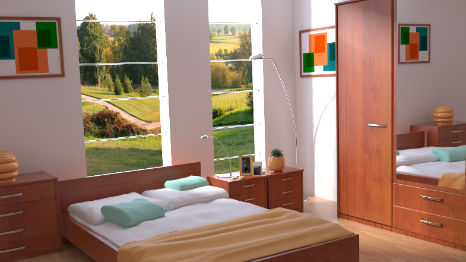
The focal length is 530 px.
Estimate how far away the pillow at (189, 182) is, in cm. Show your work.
Edges: (165, 187), (206, 179)
Real size ≈ 38.5 cm
Size in the image = sqrt((206 - 165)^2 + (187 - 179)^2) = 42 px
Depth = focal length * real size / size in the image = 530 * 38.5 / 42 = 485.8 cm
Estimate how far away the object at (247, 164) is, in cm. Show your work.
Edges: (245, 155), (245, 175)
Real size ≈ 20.1 cm
Size in the image = 175 - 155 = 20 px
Depth = focal length * real size / size in the image = 530 * 20.1 / 20 = 532.6 cm
